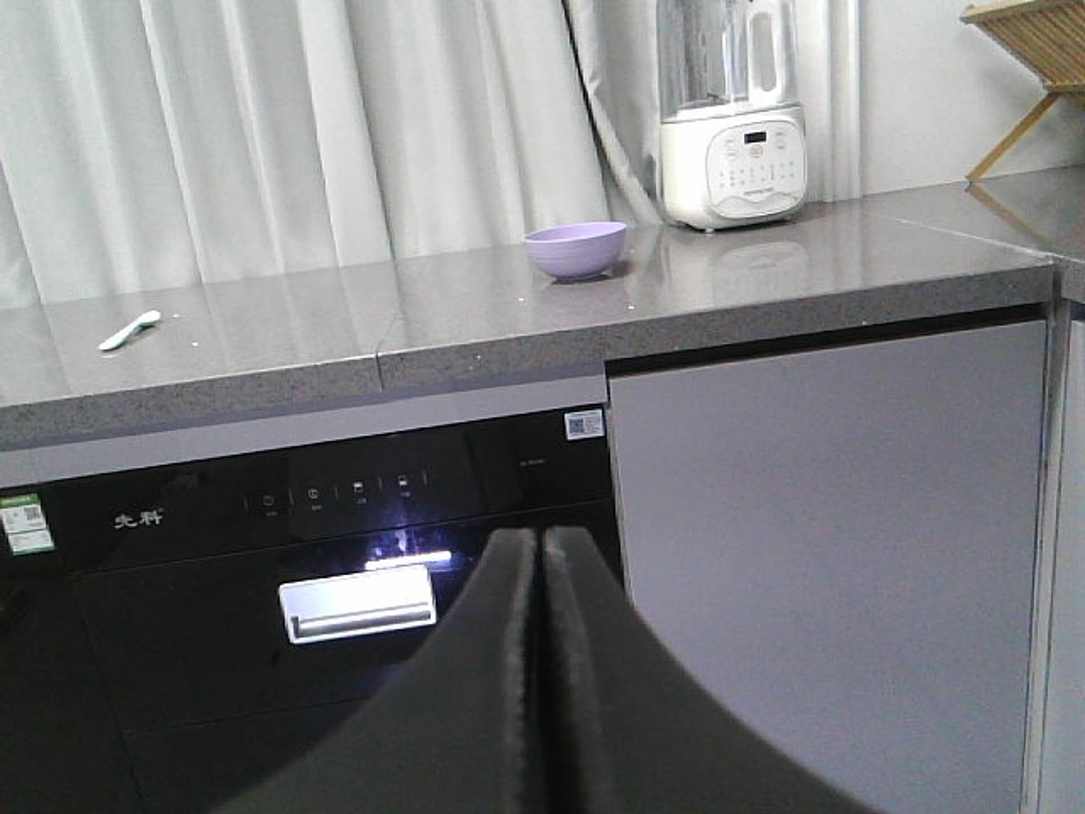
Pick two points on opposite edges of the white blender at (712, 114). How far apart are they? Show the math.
True size ≈ 22.5 cm
Edges: (661, 115), (802, 113)
Size in the image = sqrt((802 - 661)^2 + (115 - 113)^2) = 141 px
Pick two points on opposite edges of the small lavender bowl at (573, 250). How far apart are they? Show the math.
True size ≈ 11.5 cm
Edges: (528, 250), (621, 250)
Size in the image = 621 - 528 = 93 px
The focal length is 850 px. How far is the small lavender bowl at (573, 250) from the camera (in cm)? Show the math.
Depth = focal length * true size / size in the image = 850 * 11.5 / 93 = 105.1 cm
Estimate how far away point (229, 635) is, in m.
0.948
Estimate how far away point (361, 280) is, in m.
1.294
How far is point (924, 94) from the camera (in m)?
1.424
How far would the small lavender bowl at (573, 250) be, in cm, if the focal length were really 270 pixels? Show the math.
Depth = focal length * true size / size in the image = 270 * 11.5 / 93 = 33.4 cm
